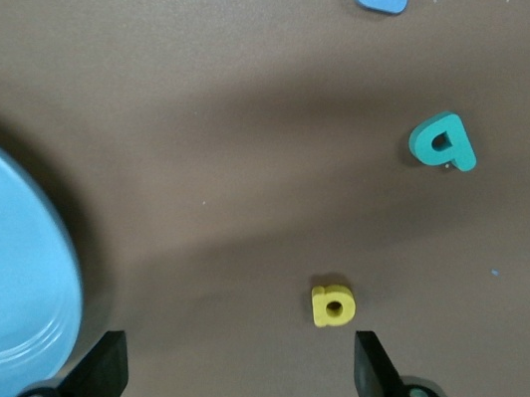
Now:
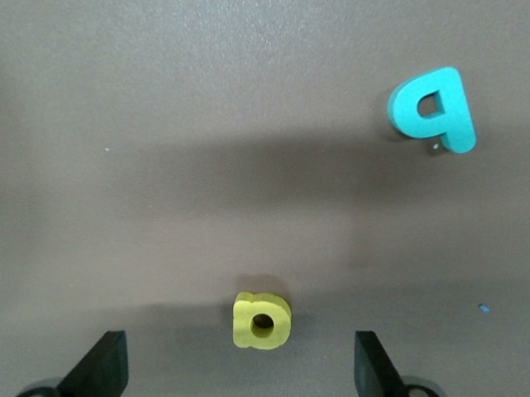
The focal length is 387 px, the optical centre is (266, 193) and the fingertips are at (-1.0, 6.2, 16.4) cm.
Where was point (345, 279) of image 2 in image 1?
[390, 267]
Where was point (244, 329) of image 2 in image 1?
[321, 313]
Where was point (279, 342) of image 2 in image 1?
[348, 318]
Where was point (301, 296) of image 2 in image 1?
[359, 283]
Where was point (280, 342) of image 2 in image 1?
[349, 318]
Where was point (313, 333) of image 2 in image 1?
[371, 308]
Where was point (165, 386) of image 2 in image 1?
[265, 360]
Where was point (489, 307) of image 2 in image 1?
[499, 271]
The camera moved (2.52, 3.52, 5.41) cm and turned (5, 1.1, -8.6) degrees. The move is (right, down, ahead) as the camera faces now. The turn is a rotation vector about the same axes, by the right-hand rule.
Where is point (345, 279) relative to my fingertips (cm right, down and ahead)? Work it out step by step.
Match in image 1: (390, 267)
Lens distortion: small
Without the rotation = (390, 267) rotated by (-5, -1.1, 8.6) degrees = (369, 320)
Disparity in y = 320 - 279 = 41 px
Pixels from centre = 320 - 193 = 127 px
Depth = (focal length * move down - pixels from centre * move ahead) / disparity = (387 * 3.52 - 127 * 5.41) / 41 = (1362.24 - 687.07) / 41 = 675.17 / 41 = 16.5 cm
Right of the camera = (x - centre x) * depth / focal length = (345 - 266) * 16.5 / 387 = 3.4 cm
Down from the camera = (y - centre y) * depth / focal length = (279 - 193) * 16.5 / 387 = 3.7 cm
Offset = (right, down, depth) - fingertips = (3.4, 3.7, 16.5) - (-1.0, 6.2, 16.4) = (4.4, -2.5, 0.1) cm
If I closed now, would that point be between the fingertips? no
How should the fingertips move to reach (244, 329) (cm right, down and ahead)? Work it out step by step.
Match in image 1: (321, 313)
Lens distortion: small
Without the rotation = (321, 313) rotated by (-5, -1.1, 8.6) degrees = (293, 357)
Disparity in x = 293 - 244 = 49 px
Pixels from centre = 293 - 266 = 27 px
Depth = (focal length * move right - pixels from centre * move ahead) / disparity = (387 * 2.52 - 27 * 5.41) / 49 = (975.24 - 146.07) / 49 = 829.17 / 49 = 16.9 cm
Right of the camera = (x - centre x) * depth / focal length = (244 - 266) * 16.9 / 387 = -1.0 cm
Down from the camera = (y - centre y) * depth / focal length = (329 - 193) * 16.9 / 387 = 5.9 cm
Offset = (right, down, depth) - fingertips = (-1.0, 5.9, 16.9) - (-1.0, 6.2, 16.4) = (0.0, -0.3, 0.5) cm
If I closed now, would that point be between the fingertips? yes
